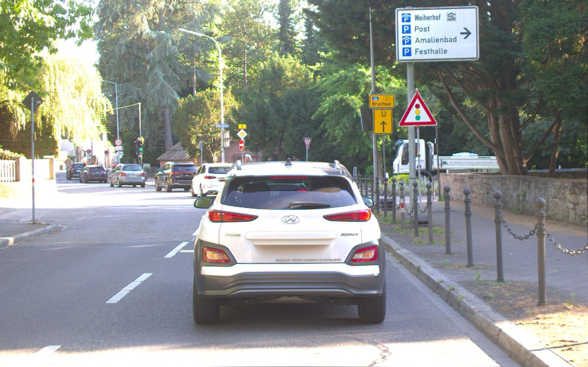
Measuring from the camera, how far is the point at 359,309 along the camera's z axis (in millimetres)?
9733

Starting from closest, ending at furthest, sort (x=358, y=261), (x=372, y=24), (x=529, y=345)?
(x=529, y=345)
(x=358, y=261)
(x=372, y=24)

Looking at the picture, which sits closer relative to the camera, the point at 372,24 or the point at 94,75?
the point at 372,24

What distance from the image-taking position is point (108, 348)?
8781mm

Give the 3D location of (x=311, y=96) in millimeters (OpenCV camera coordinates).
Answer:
(1270, -5471, 68941)

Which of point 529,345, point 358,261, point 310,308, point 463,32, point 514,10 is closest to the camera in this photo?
point 529,345

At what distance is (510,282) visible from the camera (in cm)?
1203

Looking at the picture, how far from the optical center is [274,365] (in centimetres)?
800

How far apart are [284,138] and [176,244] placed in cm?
5164

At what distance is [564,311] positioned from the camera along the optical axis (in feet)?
32.5

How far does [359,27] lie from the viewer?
33.4 metres

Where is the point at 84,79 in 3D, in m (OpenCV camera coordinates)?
(-8.38, -4.06, 42.50)

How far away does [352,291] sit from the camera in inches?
365

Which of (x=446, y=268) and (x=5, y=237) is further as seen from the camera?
(x=5, y=237)

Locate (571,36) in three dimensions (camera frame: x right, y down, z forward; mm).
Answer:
(5815, -2978, 21878)

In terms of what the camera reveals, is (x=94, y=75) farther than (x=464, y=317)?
Yes

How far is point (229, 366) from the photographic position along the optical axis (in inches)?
312

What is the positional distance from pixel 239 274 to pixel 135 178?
2370 inches

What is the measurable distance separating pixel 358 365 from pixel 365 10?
85.2 feet

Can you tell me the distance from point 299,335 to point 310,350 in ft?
2.79

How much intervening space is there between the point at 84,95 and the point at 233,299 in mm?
35652

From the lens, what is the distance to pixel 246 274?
927 cm

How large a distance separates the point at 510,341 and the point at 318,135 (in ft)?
198
